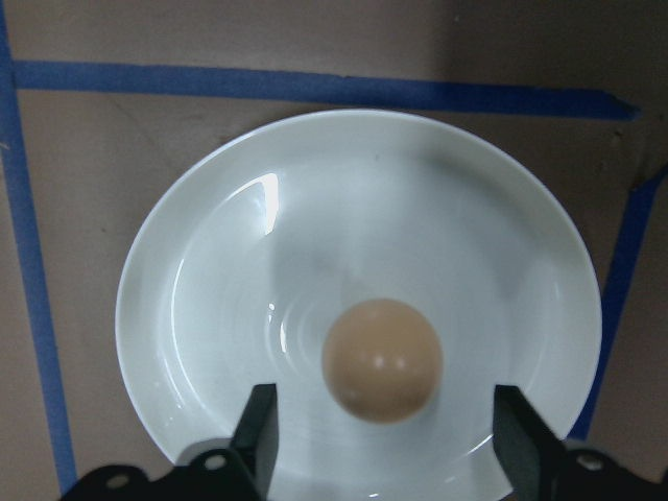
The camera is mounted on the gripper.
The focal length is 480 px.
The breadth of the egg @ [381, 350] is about 5.1 cm.
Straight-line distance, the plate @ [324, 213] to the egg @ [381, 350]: 6.2 cm.
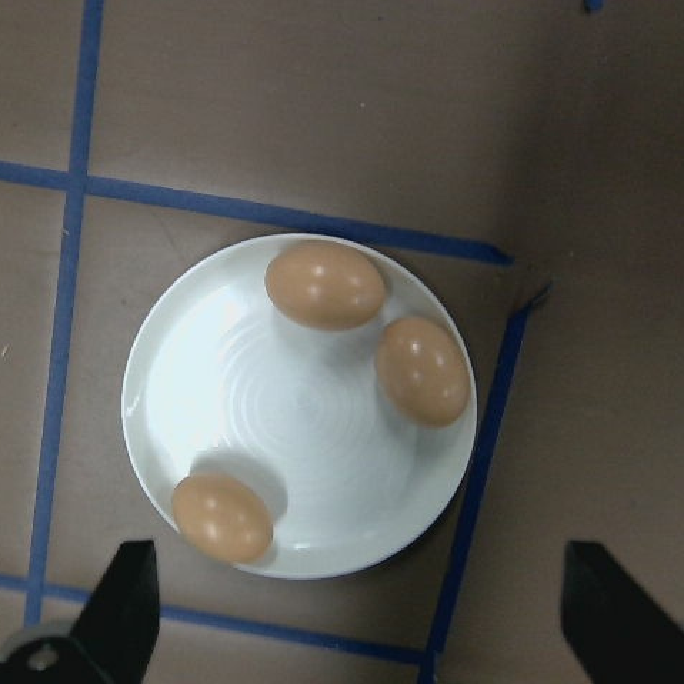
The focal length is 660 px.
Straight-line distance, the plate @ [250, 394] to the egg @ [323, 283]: 8.1 cm.
